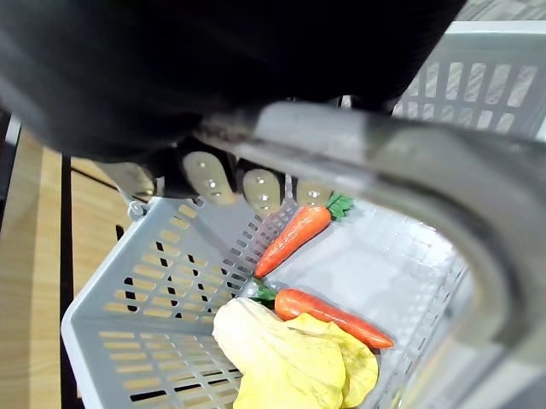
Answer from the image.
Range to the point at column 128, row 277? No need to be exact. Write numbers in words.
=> Nine inches.
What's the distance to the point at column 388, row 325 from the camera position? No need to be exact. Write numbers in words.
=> Eleven inches.
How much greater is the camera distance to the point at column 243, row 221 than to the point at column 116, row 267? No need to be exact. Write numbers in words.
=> Three inches.
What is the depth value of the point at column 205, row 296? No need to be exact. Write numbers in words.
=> Twelve inches.
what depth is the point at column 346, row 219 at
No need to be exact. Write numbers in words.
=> Thirteen inches.
